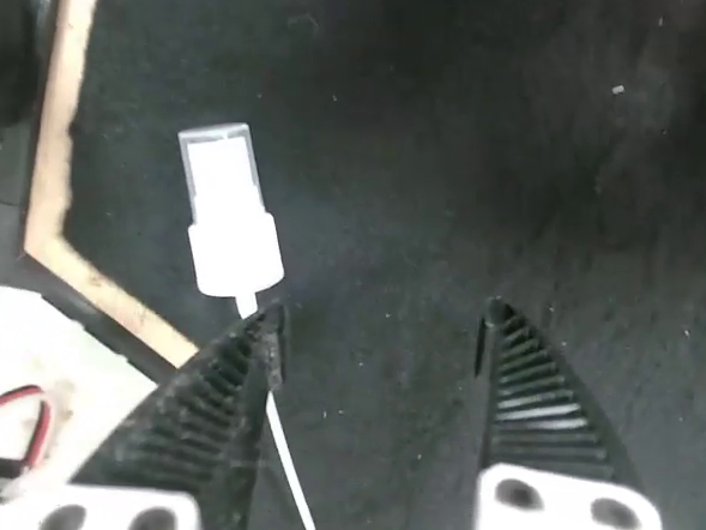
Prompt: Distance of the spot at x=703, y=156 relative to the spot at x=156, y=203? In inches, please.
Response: 6.6

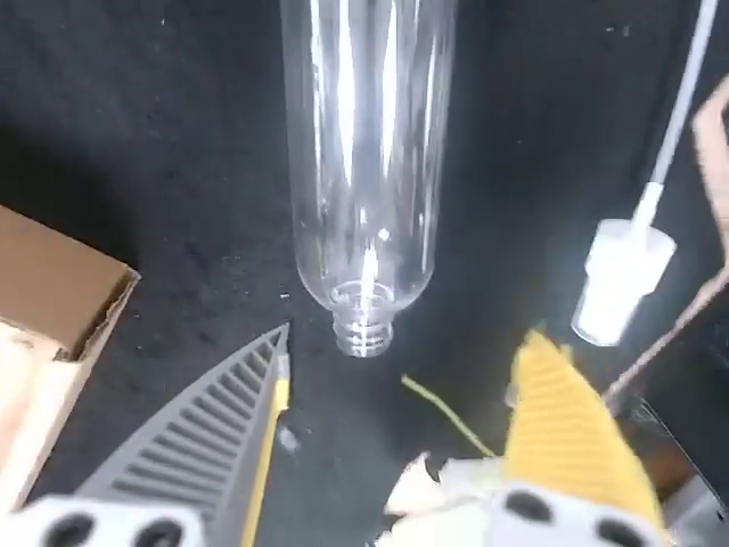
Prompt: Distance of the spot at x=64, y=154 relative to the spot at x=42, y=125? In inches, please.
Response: 0.4

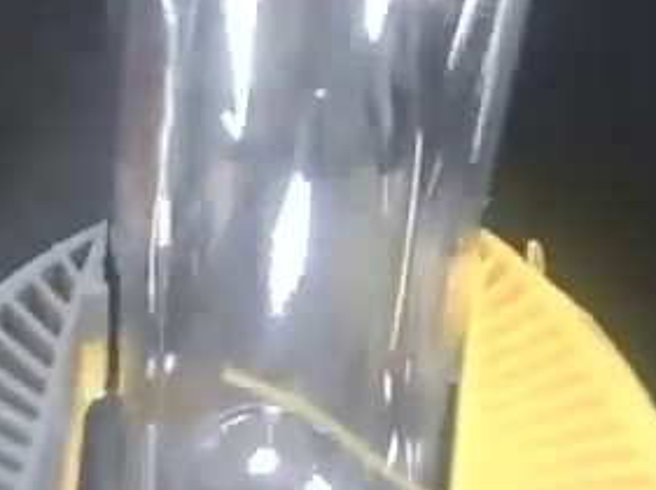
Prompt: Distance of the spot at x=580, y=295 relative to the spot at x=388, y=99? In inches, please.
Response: 3.0

